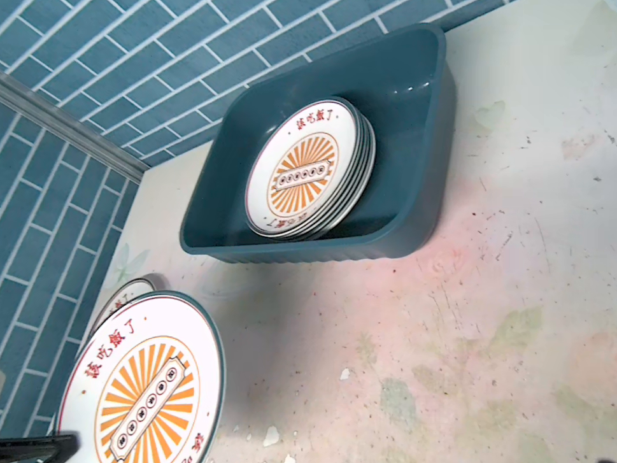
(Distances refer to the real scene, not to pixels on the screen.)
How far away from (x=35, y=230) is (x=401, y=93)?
687 millimetres

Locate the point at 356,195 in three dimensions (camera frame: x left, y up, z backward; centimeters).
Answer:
(-5.6, 3.5, -47.3)

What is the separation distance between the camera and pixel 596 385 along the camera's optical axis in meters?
0.274

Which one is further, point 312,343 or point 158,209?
point 158,209

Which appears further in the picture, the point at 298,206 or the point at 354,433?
the point at 298,206

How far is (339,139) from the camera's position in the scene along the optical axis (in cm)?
50.2

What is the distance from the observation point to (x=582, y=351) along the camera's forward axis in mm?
289

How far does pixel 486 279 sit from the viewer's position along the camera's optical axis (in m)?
0.361

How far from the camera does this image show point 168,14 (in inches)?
25.30

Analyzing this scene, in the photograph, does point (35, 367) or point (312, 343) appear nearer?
point (312, 343)

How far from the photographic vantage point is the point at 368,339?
0.415 meters

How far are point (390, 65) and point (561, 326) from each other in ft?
1.102

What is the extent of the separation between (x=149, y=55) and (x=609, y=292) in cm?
69.6

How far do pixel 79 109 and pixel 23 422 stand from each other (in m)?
0.514

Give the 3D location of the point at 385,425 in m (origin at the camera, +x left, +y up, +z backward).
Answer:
(-0.069, -0.159, -0.366)

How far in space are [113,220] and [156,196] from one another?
0.140m

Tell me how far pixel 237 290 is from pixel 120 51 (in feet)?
1.363

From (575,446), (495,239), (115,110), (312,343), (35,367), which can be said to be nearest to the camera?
(575,446)

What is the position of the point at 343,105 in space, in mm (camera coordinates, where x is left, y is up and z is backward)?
(-45, 138, -511)

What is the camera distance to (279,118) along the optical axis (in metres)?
0.656

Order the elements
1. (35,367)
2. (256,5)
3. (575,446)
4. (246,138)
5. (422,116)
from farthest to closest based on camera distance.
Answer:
(35,367) > (246,138) > (256,5) > (422,116) > (575,446)

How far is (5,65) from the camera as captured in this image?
0.805 meters

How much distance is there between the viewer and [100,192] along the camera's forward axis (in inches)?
36.80
